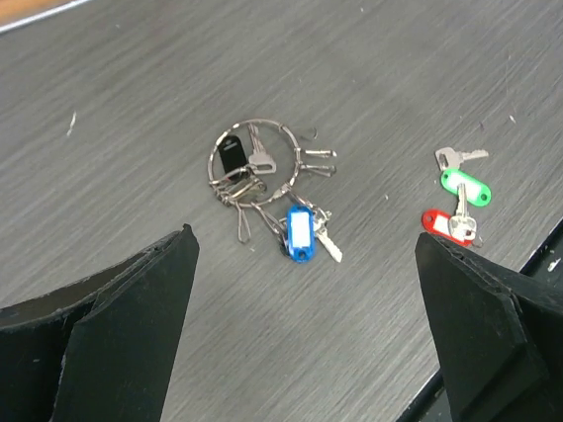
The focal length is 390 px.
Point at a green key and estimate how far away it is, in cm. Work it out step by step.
Pixel: (478, 193)
Opposite edges: (441, 173), (489, 200)
Size in the image = √((489 − 441)² + (200 − 173)²) = 55 px
Actual size ≈ 4.9 cm
Distance from the camera = focal length × actual size ÷ size in the image = 390 × 4.9 ÷ 55 = 34.7 cm
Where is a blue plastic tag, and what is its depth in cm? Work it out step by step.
Pixel: (300, 219)
Opposite edges: (300, 206), (300, 262)
Size in the image = 262 − 206 = 56 px
Actual size ≈ 4.7 cm
Distance from the camera = focal length × actual size ÷ size in the image = 390 × 4.7 ÷ 56 = 32.7 cm
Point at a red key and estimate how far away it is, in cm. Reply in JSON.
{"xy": [433, 217], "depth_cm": 34.3}
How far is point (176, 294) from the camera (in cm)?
12.2
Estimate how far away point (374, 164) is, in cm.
35.8
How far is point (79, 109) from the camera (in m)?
0.352
